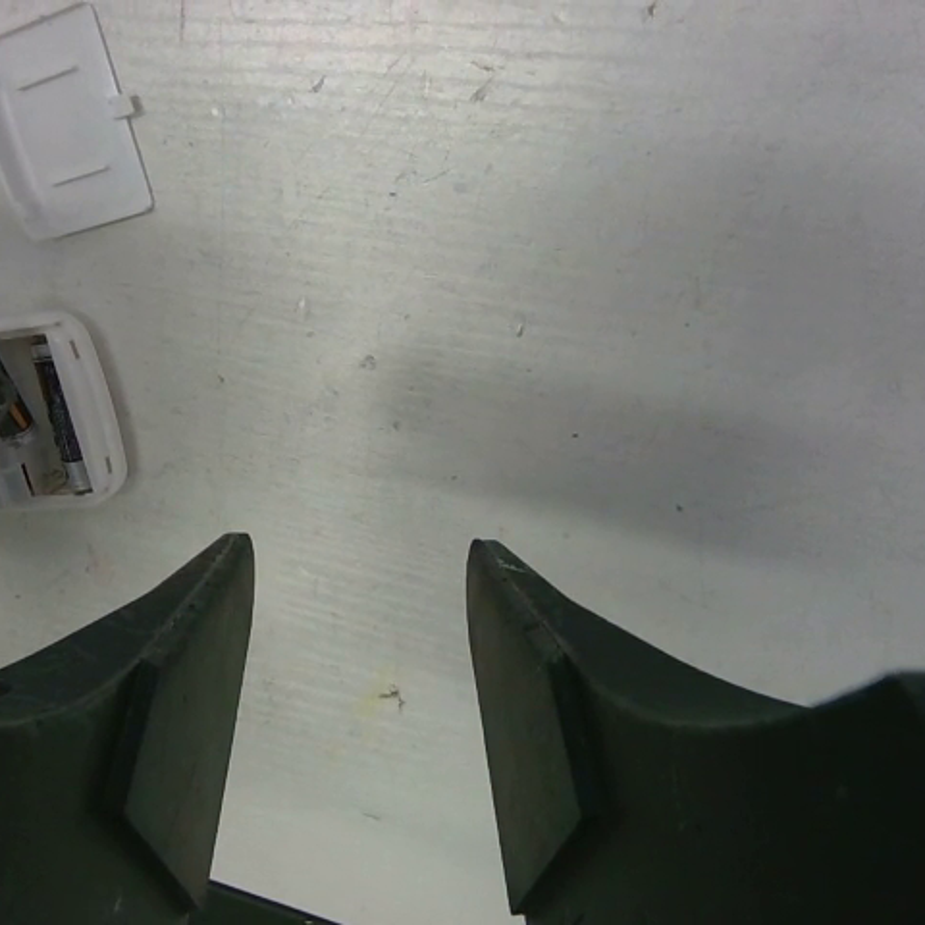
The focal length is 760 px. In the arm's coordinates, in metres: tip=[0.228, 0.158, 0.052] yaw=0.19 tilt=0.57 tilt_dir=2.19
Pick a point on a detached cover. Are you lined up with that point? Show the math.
Detached cover: at (52, 106)
Where the gripper would land: (413, 462)
Offset right in the image ≈ -0.093 m
Offset up in the image ≈ 0.087 m
Image right, in the arm's axes = (cos(yaw), sin(yaw)) = (cos(0.19), sin(0.19)) = (0.982, 0.189)
Image up, in the arm's axes = (-sin(yaw), cos(yaw)) = (-0.189, 0.982)
Move = offset right × image right + offset up × image up = -0.093 × (0.982, 0.189) + 0.087 × (-0.189, 0.982) = (-0.108, 0.068) m
Target = tip + move = (0.228, 0.158) + (-0.108, 0.068) = (0.120, 0.226) m
Distance to move = √((-0.108)² + 0.068²) = 0.128 m
Lined up (within 0.02 m)? 0.128 ≥ 0.02, so no
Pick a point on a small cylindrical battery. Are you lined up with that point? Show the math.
Small cylindrical battery: at (43, 361)
Where the gripper would land: (413, 462)
Offset right in the image ≈ -0.098 m
Offset up in the image ≈ 0.024 m
Image right, in the arm's axes = (cos(yaw), sin(yaw)) = (cos(0.19), sin(0.19)) = (0.982, 0.189)
Image up, in the arm's axes = (-sin(yaw), cos(yaw)) = (-0.189, 0.982)
Move = offset right × image right + offset up × image up = -0.098 × (0.982, 0.189) + 0.024 × (-0.189, 0.982) = (-0.101, 0.005) m
Target = tip + move = (0.228, 0.158) + (-0.101, 0.005) = (0.127, 0.163) m
Distance to move = √((-0.101)² + 0.005²) = 0.101 m
Lined up (within 0.02 m)? 0.101 ≥ 0.02, so no
